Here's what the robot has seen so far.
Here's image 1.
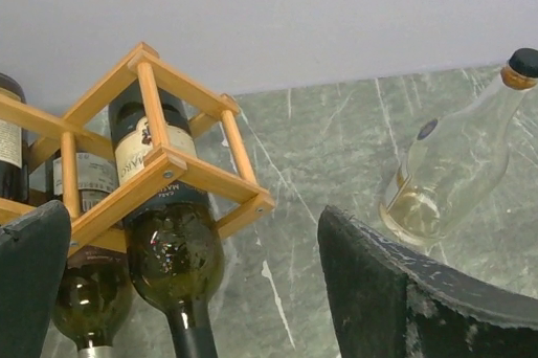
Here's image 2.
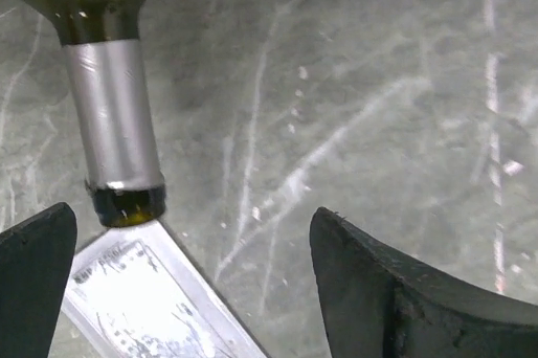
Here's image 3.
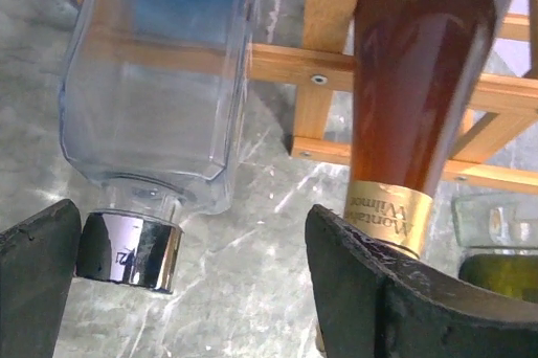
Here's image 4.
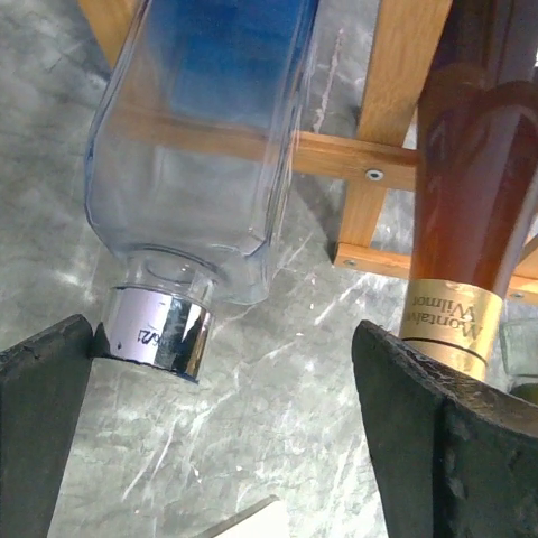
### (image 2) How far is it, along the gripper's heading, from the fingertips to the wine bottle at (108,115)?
About 3.4 centimetres, forward only.

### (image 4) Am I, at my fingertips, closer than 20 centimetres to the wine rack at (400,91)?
yes

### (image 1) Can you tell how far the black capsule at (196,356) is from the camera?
Its depth is about 30.0 centimetres.

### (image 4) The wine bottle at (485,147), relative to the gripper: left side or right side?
Right.

